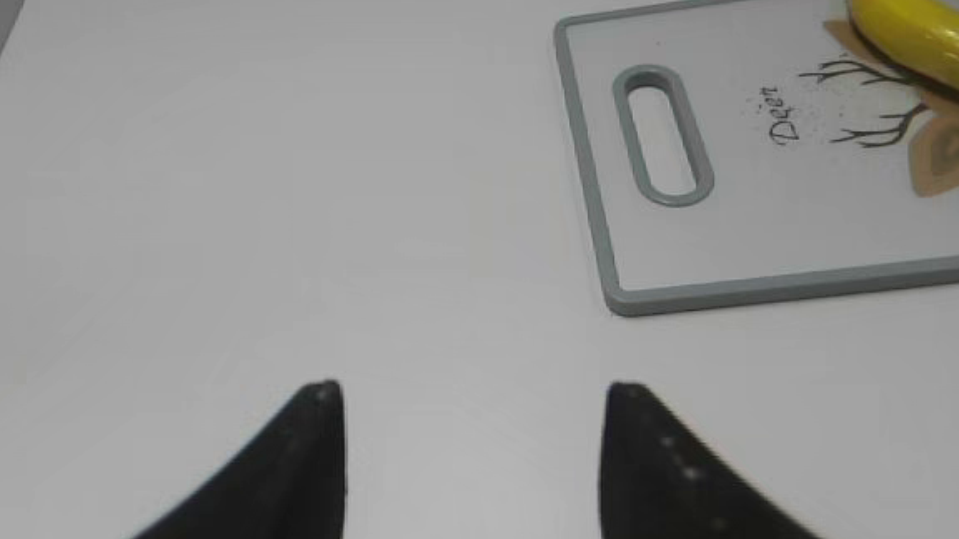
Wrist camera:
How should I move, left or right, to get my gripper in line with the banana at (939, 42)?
Right, no doubt.
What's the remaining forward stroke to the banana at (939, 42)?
Around 0.328 metres to go.
